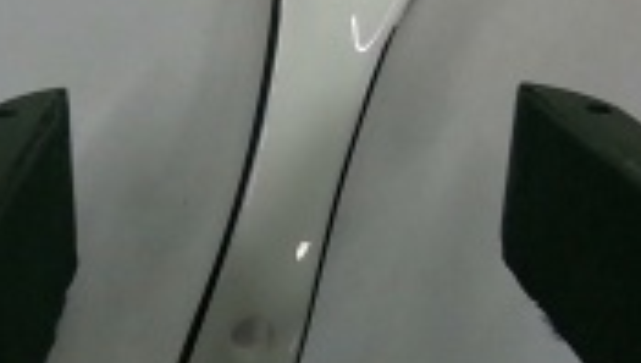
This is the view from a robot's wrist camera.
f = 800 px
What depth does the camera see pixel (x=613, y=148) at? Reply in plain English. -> Looking through the camera, pixel (x=613, y=148) is about 0.086 m away.
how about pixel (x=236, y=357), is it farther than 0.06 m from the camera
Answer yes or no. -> Yes
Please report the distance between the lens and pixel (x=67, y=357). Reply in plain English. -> From the viewpoint of this photo, pixel (x=67, y=357) is 0.123 m away.
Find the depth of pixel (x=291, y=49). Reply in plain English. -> From the lens, pixel (x=291, y=49) is about 0.126 m away.
